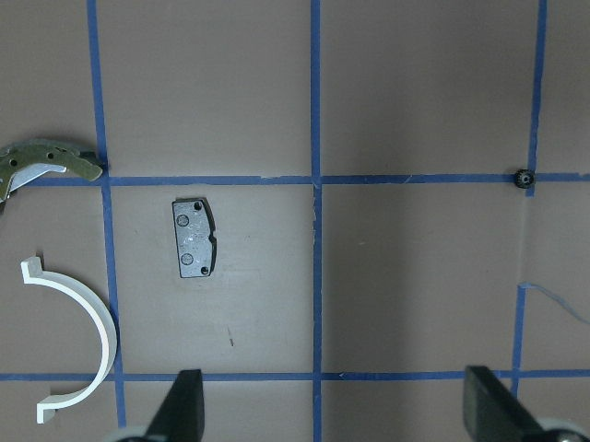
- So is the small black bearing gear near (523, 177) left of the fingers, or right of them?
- Right.
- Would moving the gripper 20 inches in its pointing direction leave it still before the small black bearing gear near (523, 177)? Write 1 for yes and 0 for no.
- 0
